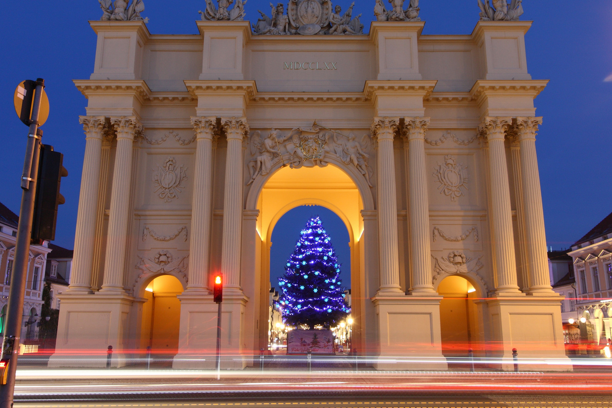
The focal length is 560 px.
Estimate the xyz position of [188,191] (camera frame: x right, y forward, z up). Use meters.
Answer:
(-5.73, 27.07, 0.62)

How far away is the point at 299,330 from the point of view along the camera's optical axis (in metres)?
34.4

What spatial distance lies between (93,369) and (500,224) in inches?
729

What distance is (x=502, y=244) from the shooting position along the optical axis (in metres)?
25.2

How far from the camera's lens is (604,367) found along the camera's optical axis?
81.2 ft

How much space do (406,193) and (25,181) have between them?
22396mm

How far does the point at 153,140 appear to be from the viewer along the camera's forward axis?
27.7 metres

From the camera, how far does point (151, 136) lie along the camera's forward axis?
90.9ft

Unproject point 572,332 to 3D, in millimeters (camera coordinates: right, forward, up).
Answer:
(21567, 45188, -10375)

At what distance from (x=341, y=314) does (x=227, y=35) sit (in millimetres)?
25195

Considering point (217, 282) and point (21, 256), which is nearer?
point (21, 256)

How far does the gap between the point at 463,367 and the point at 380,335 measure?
3.86 metres

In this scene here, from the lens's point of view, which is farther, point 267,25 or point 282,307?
point 282,307

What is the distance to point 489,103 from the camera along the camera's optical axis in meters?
26.2

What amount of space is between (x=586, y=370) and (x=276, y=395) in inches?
601

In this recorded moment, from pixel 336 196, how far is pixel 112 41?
50.4 ft

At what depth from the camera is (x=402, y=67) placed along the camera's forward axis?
26580mm

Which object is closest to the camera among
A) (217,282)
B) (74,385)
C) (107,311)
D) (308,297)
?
(74,385)

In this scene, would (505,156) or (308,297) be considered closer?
(505,156)

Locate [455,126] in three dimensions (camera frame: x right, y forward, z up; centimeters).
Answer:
(741, 2752, 387)

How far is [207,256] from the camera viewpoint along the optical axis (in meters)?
25.1

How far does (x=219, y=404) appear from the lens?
12.3m

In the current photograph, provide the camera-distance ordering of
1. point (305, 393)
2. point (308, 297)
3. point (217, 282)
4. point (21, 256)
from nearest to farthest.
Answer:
point (21, 256) < point (305, 393) < point (217, 282) < point (308, 297)
